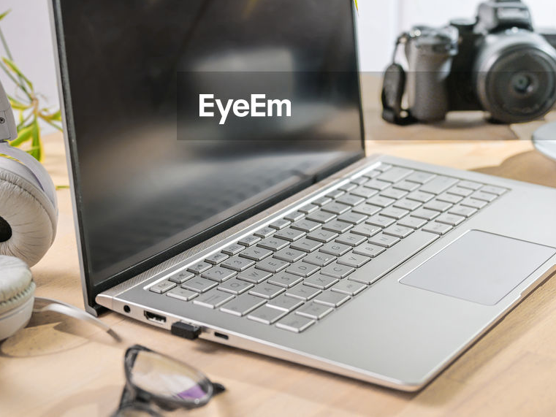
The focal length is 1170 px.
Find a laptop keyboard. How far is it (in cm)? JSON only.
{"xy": [329, 247], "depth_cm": 72.6}
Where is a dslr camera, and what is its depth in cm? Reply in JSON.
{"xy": [477, 68], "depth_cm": 101.9}
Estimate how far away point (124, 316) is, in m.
0.668
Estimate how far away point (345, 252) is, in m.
0.719
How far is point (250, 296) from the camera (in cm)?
66.3
